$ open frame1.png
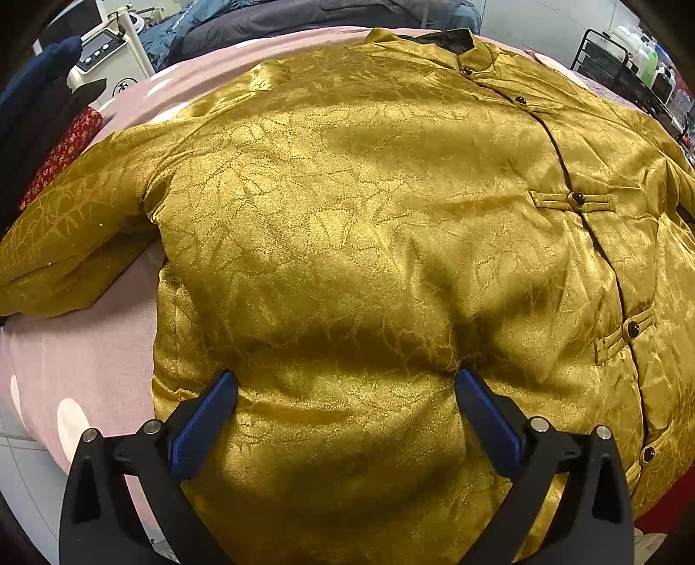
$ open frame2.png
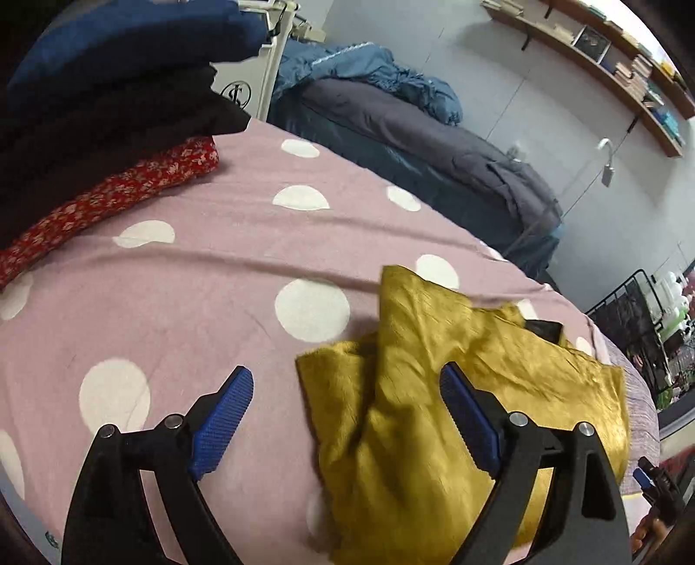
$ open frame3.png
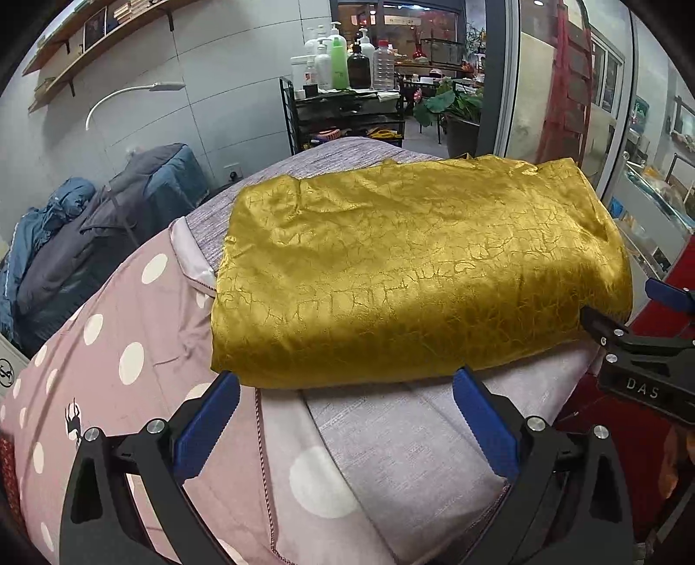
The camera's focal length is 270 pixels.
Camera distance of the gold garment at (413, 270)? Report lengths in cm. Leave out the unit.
19.7
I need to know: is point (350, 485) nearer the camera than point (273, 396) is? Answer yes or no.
yes
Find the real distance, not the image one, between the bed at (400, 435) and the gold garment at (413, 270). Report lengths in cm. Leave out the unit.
15.1
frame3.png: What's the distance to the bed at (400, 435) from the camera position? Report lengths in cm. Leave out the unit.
21.8
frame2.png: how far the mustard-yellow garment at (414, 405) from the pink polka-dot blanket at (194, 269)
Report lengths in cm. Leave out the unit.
22.4
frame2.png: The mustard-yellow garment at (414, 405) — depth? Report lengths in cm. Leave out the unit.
15.3
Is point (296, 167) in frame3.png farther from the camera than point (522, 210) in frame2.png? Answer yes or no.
no
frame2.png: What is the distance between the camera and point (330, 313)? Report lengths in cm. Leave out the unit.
25.4
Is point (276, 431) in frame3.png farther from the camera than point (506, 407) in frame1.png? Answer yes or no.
yes
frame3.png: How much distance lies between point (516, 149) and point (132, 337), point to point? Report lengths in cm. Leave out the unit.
192.3
